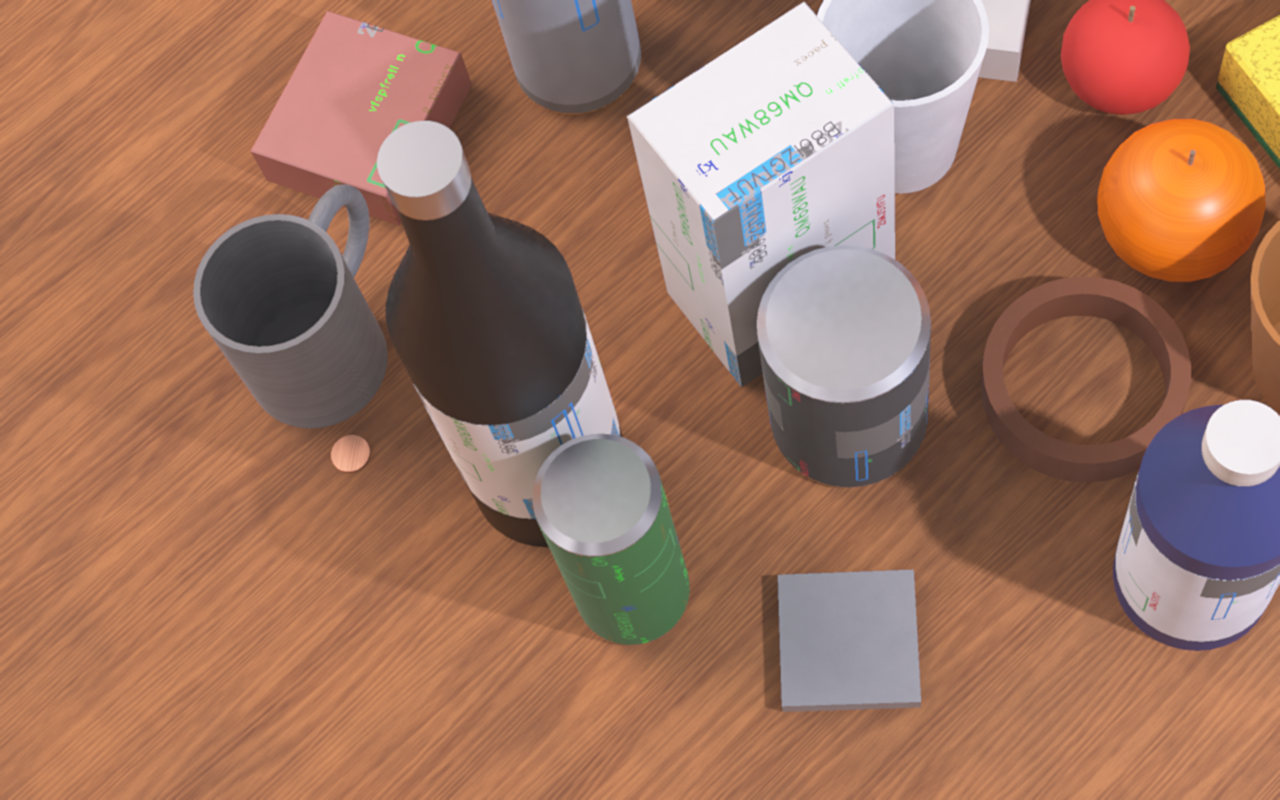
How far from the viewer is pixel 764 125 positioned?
2.873 feet

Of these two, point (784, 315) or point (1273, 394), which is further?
point (1273, 394)

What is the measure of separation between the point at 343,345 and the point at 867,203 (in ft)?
0.817

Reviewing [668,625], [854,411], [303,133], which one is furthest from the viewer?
[303,133]

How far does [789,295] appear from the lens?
910 mm

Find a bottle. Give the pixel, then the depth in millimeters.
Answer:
(487, 330), 805 millimeters

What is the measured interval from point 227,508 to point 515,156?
0.230 meters

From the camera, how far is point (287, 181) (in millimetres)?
1080

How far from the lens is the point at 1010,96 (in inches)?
41.80

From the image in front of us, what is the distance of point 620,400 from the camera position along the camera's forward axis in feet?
3.349

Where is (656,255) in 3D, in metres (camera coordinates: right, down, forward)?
(0.008, -0.071, 1.049)

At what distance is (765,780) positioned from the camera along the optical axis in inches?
37.03

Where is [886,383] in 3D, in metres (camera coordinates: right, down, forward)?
(0.103, -0.007, 0.891)

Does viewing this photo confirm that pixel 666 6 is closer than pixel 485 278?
No

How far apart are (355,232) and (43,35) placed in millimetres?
242

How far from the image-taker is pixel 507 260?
0.797 m

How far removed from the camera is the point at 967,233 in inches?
40.74

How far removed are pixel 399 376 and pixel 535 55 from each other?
0.558 feet
